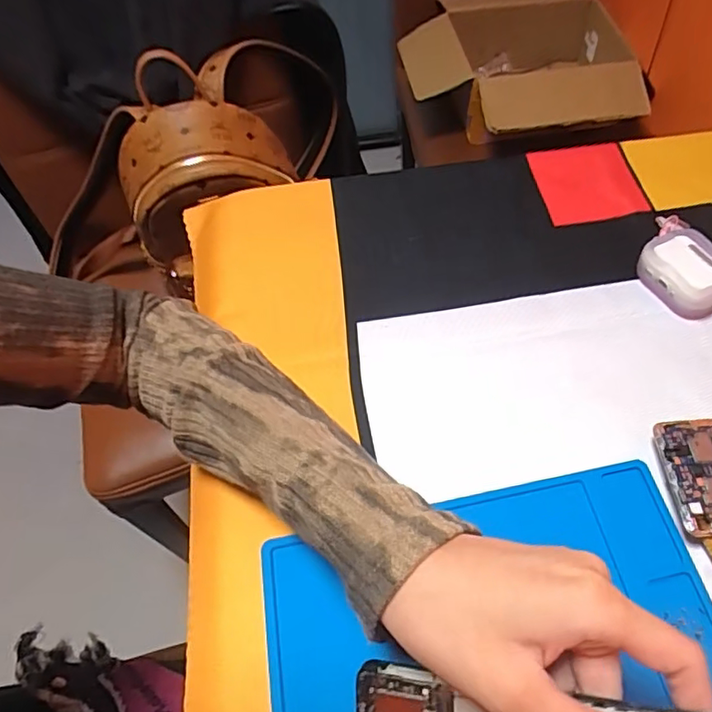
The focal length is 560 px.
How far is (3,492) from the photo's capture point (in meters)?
1.344

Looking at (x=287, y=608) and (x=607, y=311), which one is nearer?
(x=287, y=608)

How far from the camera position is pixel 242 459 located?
281 mm

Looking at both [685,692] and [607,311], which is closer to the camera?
[685,692]

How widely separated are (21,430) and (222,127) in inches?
38.88

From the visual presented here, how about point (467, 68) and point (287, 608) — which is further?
point (467, 68)

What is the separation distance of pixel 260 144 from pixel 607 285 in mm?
443

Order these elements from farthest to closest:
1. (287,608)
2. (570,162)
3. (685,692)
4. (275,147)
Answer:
(275,147) > (570,162) > (287,608) > (685,692)

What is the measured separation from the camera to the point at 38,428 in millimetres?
1340

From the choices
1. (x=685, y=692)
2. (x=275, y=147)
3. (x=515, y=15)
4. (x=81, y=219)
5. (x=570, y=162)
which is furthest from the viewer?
(x=515, y=15)

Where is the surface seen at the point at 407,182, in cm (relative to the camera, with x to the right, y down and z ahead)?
(4.7, -14.4, 48.5)

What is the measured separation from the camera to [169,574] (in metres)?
1.373

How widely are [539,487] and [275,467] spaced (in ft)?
0.512

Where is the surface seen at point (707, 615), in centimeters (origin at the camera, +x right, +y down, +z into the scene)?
(18.3, 13.6, 26.0)

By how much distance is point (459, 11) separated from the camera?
1.060 metres

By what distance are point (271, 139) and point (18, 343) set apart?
492mm

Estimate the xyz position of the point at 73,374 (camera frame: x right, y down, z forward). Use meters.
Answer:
(-0.143, 0.011, 0.316)

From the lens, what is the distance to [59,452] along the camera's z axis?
4.434ft

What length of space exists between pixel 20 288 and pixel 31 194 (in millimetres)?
651

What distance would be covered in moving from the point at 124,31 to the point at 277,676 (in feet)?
2.355

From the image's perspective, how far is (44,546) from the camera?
4.364 ft

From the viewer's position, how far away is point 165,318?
1.124 feet

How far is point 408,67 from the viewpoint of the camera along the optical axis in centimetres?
113.5
